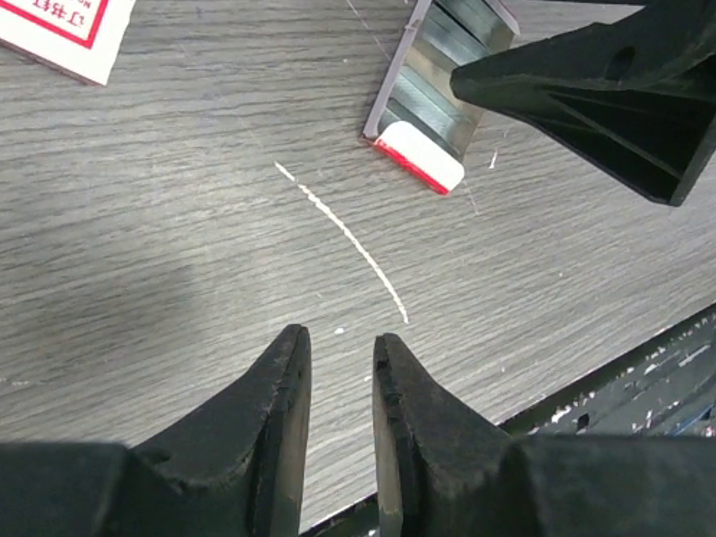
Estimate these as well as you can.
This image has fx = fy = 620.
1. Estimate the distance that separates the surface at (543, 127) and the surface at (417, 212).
5.2 centimetres
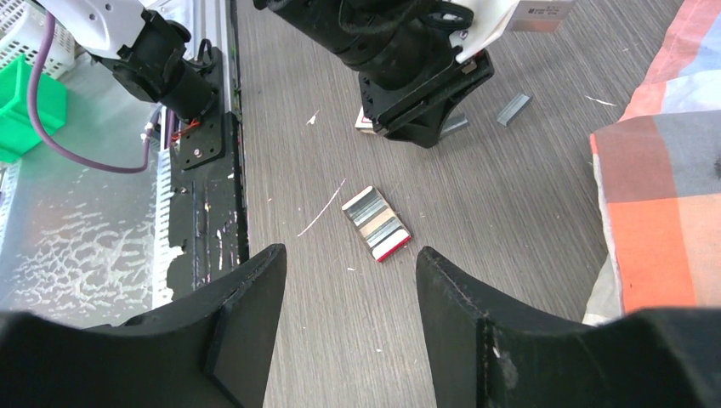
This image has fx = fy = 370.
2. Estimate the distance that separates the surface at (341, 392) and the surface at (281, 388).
6.1 centimetres
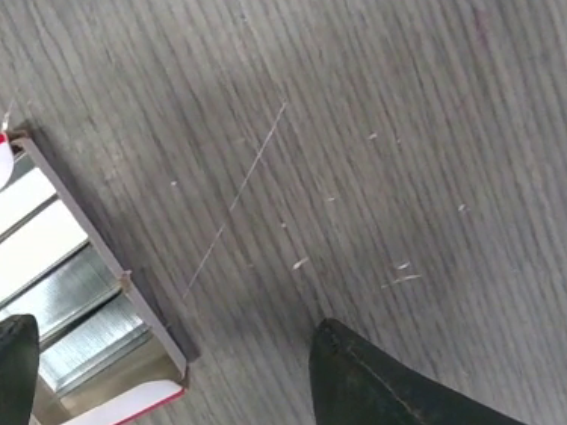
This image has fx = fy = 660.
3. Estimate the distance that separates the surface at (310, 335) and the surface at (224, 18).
7.2 centimetres
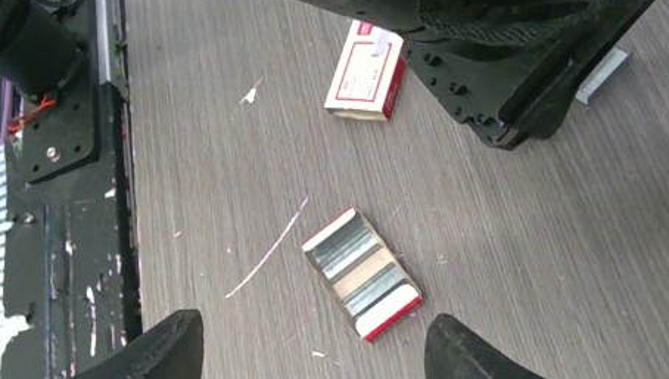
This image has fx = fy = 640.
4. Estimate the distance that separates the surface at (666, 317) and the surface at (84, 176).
39.3 centimetres
